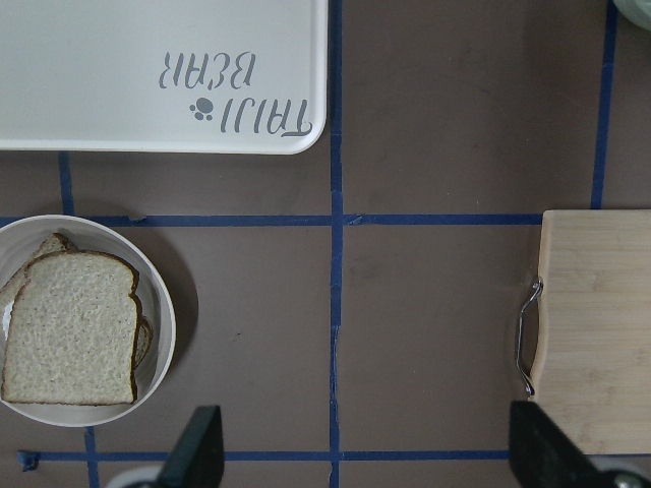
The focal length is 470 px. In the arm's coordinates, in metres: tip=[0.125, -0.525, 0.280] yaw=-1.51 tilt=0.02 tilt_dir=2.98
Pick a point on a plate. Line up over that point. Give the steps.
Plate: at (21, 238)
Spot straight below the gripper: (343, 271)
Offset right in the picture: about -0.284 m
Offset up in the picture: about 0.037 m
Picture right, in the arm's axes = (cos(yaw), sin(yaw)) = (cos(-1.51), sin(-1.51)) = (0.061, -0.998)
Picture up, in the arm's axes = (-sin(yaw), cos(yaw)) = (0.998, 0.061)
Move = offset right * picture right + offset up * picture up = -0.284 * (0.061, -0.998) + 0.037 * (0.998, 0.061) = (0.020, 0.286) m
New position = tip + move = (0.125, -0.525) + (0.020, 0.286) = (0.145, -0.239) m
Length of the move = sqrt(0.020^2 + 0.286^2) = 0.287 m
Lined up already (within 0.02 m)? 0.287 >= 0.02, so no
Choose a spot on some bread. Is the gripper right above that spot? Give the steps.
Bread: at (75, 314)
Spot straight below the gripper: (343, 271)
Offset right in the picture: about -0.231 m
Offset up in the picture: about -0.027 m
Picture right, in the arm's axes = (cos(yaw), sin(yaw)) = (cos(-1.51), sin(-1.51)) = (0.061, -0.998)
Picture up, in the arm's axes = (-sin(yaw), cos(yaw)) = (0.998, 0.061)
Move = offset right * picture right + offset up * picture up = -0.231 * (0.061, -0.998) + (-0.027) * (0.998, 0.061) = (-0.041, 0.229) m
New position = tip + move = (0.125, -0.525) + (-0.041, 0.229) = (0.084, -0.296) m
Length of the move = sqrt((-0.041)^2 + 0.229^2) = 0.233 m
Lined up (within 0.02 m)? 0.233 >= 0.02, so no
